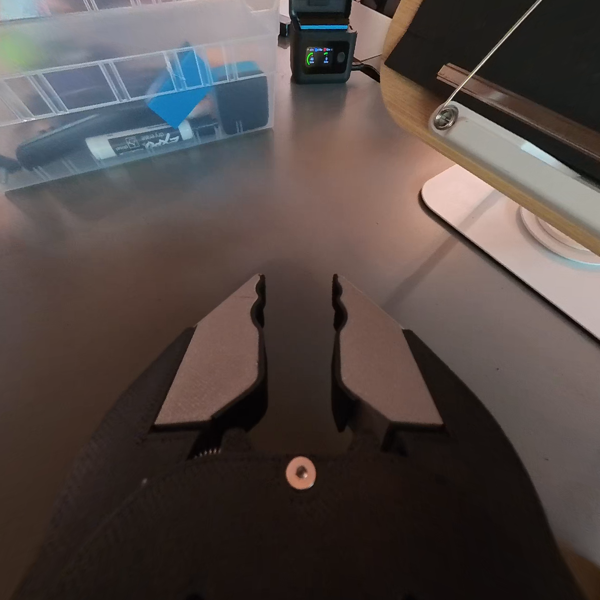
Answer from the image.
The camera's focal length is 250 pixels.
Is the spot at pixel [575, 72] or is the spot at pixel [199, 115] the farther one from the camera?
The spot at pixel [199, 115].

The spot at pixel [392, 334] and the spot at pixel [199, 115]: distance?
Approximately 27.7 centimetres.

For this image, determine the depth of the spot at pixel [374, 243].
Approximately 21.5 centimetres.

